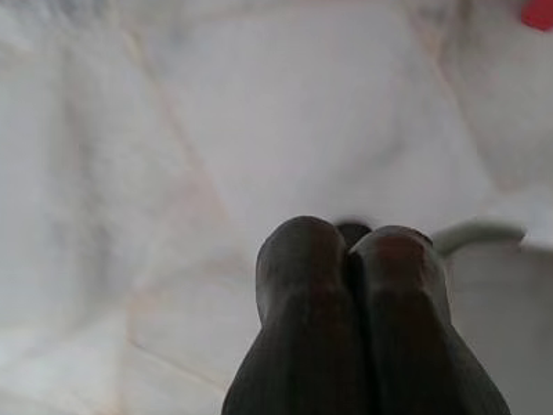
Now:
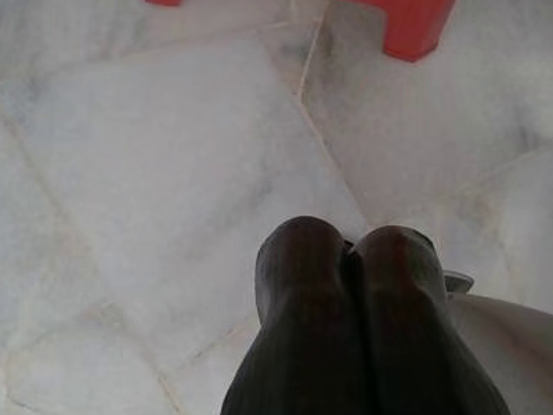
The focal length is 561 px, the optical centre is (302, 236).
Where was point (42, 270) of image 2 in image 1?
[172, 215]
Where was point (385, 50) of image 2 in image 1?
[521, 18]
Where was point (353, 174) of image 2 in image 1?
[483, 138]
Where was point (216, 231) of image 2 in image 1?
[346, 186]
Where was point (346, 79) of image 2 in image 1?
[481, 44]
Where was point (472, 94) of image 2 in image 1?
out of view
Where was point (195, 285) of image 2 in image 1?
hidden
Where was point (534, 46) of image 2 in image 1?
out of view
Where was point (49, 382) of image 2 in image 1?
[171, 327]
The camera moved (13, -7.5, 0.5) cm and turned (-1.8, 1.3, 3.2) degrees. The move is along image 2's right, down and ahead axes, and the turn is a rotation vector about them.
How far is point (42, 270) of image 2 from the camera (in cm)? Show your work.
Same point in image 1: (172, 215)
Lens distortion: small
Without the rotation = (172, 215) rotated by (1.8, -1.3, -3.2) degrees = (157, 205)
Shift in x = 157 - 42 = 115 px
Pixels from centre = 157 - 302 = -145 px
Depth = (focal length * move right - pixels from centre * move ahead) / shift = (561 * 13 - (-145) * 0.5) / 115 = (7293 - (-72.5)) / 115 = 7365.5 / 115 = 64.0 cm
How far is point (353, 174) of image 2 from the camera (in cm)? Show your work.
Same point in image 1: (483, 138)
Lens distortion: small
Without the rotation = (483, 138) rotated by (1.8, -1.3, -3.2) degrees = (464, 111)
Shift in x = 464 - 353 = 111 px
Pixels from centre = 464 - 302 = 162 px
Depth = (focal length * move right - pixels from centre * move ahead) / shift = (561 * 13 - 162 * 0.5) / 111 = (7293 - 81) / 111 = 7212 / 111 = 65.0 cm
